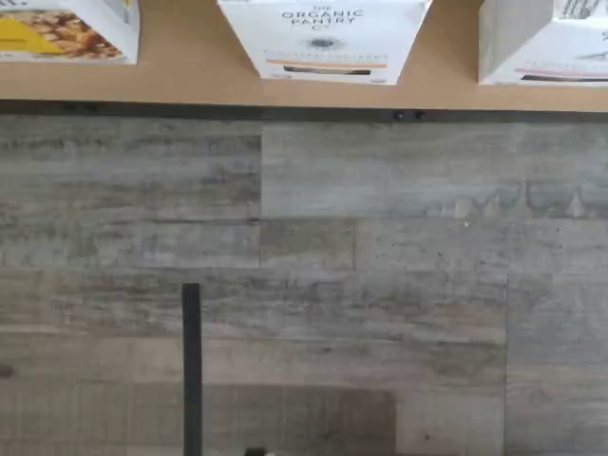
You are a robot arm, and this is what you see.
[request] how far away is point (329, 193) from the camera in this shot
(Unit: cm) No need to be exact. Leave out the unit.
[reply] 58
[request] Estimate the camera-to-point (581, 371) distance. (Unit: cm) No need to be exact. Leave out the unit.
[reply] 57
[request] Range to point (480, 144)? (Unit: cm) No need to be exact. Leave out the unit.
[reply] 57
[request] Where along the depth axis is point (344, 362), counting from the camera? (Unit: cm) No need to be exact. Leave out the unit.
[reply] 58
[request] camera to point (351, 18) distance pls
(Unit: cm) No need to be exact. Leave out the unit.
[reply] 35
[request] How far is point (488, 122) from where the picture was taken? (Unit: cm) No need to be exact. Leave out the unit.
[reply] 57
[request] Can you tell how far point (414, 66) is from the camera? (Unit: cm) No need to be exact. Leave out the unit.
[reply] 50
